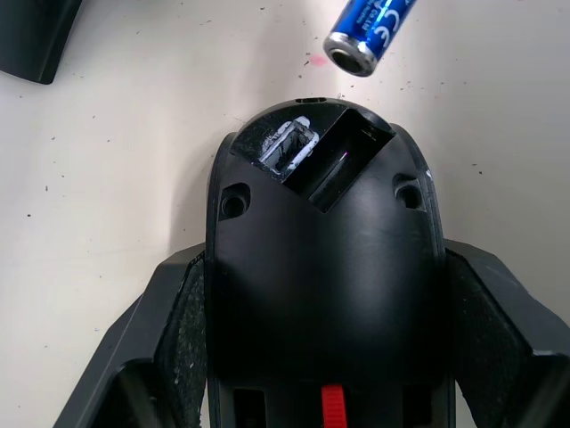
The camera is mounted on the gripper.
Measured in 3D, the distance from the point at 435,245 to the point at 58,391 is 11cm.
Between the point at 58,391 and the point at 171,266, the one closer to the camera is the point at 171,266.
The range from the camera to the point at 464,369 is 7cm.
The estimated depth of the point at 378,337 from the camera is 7cm.
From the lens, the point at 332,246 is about 8cm away.
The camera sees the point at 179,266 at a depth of 8cm.
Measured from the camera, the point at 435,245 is 8cm away.
